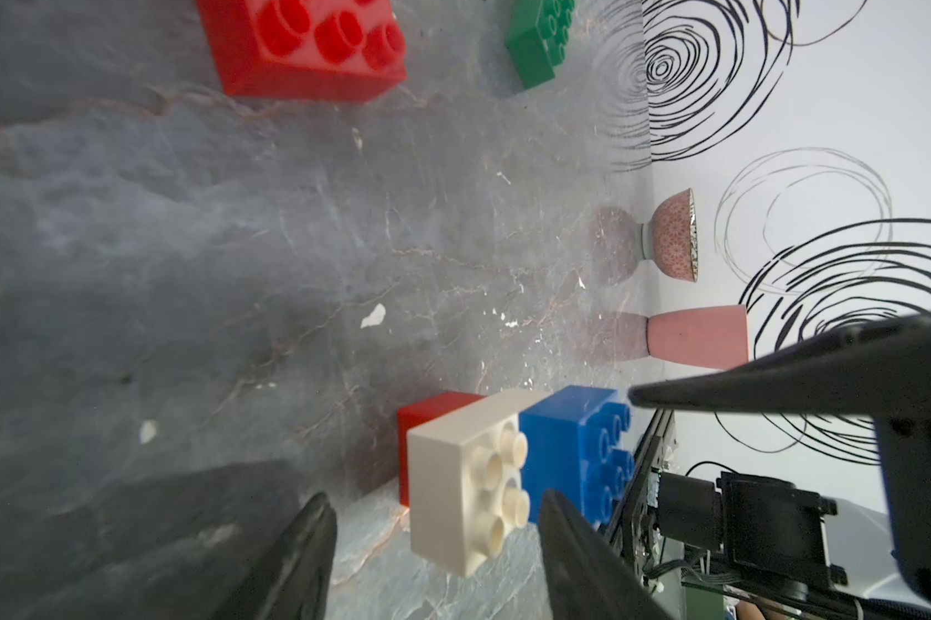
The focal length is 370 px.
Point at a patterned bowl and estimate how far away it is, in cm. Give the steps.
Pixel: (669, 234)
Edges: (667, 199), (671, 276)
Span in the image = sqrt((671 - 667)**2 + (276 - 199)**2) = 77 px
Physical span ~ 9.5 cm
Distance = focal length * physical span / span in the image = 370 * 9.5 / 77 = 45.6 cm
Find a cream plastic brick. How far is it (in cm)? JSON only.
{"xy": [466, 450], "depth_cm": 9.4}
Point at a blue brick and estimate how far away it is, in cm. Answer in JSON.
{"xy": [573, 425], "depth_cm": 10.8}
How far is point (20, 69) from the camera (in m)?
0.063
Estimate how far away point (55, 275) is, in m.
0.065
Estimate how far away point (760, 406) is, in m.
0.090
